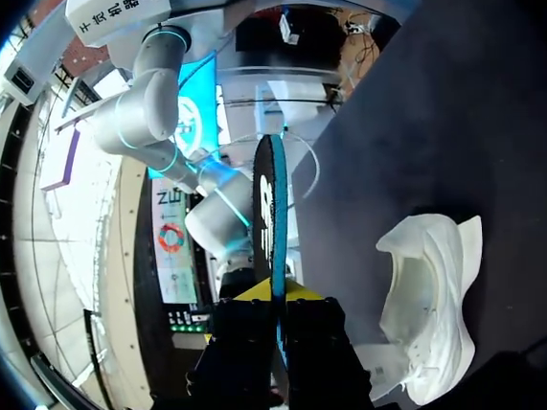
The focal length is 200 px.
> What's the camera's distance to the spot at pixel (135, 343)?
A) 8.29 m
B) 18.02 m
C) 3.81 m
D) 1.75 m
C
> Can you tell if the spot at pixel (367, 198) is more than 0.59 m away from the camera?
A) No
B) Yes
A
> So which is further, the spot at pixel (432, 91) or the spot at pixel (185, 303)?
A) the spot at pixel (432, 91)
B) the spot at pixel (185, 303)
B
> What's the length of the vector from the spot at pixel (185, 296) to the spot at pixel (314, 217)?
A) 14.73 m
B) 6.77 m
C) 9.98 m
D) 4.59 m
B
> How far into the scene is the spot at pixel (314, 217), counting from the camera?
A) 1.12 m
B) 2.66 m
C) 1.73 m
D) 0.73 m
D
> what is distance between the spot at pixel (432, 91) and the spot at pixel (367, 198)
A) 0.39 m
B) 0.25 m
B
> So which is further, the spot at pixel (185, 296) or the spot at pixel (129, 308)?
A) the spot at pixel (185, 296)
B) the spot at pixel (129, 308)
A
